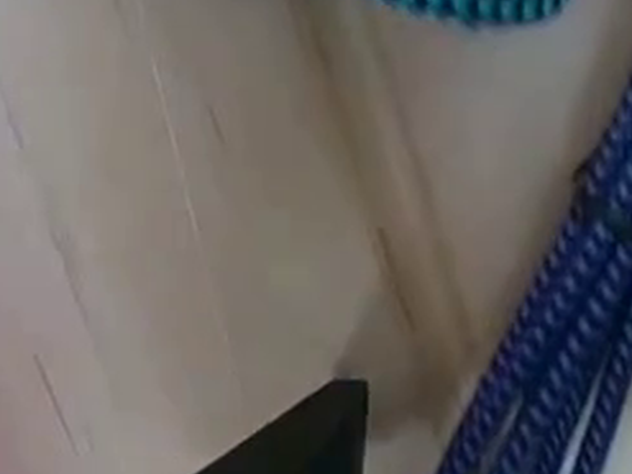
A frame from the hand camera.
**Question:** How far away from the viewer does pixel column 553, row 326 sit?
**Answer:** 11.0cm

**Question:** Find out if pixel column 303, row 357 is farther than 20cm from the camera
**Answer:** no

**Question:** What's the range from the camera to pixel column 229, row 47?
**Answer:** 10.9cm

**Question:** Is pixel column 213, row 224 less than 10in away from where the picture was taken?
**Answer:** yes

